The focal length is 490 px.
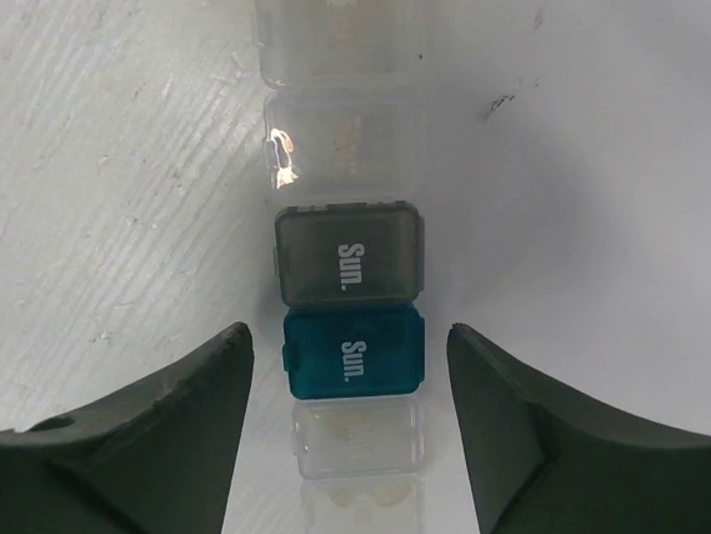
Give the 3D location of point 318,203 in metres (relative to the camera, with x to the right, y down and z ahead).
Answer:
(-0.011, -0.019, 0.149)

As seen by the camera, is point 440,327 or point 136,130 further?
point 440,327

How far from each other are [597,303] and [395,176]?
8.1 centimetres

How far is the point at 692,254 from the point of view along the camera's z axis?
0.521ft

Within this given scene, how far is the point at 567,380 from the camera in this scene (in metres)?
0.170

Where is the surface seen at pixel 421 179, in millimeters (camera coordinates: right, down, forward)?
(20, -27, 148)

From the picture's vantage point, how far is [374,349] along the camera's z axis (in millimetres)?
139

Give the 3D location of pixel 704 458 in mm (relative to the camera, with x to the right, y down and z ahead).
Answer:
(32, 17, 44)

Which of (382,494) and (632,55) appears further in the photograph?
(382,494)

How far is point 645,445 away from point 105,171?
148mm

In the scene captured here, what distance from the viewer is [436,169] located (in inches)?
5.82

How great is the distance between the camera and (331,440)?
173mm

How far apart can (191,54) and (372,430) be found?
134 mm

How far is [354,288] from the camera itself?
0.440ft

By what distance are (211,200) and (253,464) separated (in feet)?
0.314

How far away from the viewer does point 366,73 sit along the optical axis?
0.457 feet

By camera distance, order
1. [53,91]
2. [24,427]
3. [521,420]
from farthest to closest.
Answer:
[24,427] → [53,91] → [521,420]

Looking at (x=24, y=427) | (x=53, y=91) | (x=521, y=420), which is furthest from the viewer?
(x=24, y=427)

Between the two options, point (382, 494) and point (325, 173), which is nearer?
point (325, 173)

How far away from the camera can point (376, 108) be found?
142 mm

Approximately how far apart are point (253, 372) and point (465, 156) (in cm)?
9.8

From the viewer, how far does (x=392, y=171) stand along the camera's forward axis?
5.80 inches

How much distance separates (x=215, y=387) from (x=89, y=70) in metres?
0.096
